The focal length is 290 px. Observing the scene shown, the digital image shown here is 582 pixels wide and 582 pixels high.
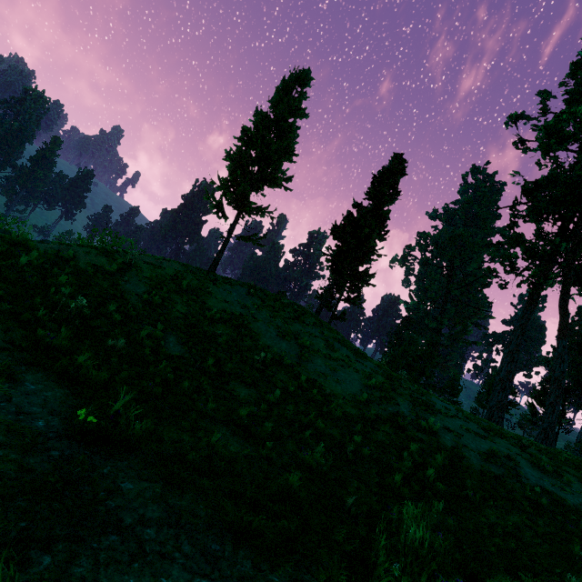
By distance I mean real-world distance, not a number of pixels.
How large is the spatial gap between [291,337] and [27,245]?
35.7ft

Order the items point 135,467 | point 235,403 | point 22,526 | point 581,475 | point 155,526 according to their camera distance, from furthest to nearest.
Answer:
point 581,475
point 235,403
point 135,467
point 155,526
point 22,526

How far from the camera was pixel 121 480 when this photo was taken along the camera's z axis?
2.53 meters

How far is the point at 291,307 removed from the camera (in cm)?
1855

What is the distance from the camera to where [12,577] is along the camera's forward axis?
1451mm

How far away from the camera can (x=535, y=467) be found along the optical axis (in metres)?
10.1

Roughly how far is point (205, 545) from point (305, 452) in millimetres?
3582

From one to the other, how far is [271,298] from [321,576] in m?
15.6

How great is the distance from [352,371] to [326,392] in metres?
3.71

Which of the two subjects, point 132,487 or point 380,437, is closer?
point 132,487

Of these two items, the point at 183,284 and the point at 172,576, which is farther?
the point at 183,284

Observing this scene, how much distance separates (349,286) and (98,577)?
106ft

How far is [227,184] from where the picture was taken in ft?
62.9

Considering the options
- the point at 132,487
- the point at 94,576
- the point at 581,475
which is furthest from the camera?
the point at 581,475

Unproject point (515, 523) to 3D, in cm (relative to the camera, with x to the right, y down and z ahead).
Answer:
(456, 473, 593)

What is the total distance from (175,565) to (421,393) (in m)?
15.6

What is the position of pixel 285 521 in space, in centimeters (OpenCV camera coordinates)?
(-5, 220, 278)

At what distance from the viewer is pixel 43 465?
2326 mm

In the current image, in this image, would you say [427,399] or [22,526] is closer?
[22,526]

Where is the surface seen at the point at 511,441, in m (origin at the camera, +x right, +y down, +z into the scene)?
(9.49, 6.48, 12.52)

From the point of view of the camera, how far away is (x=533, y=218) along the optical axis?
24.1 metres

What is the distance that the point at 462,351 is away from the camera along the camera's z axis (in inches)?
2901

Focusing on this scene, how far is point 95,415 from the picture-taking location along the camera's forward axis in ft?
10.3
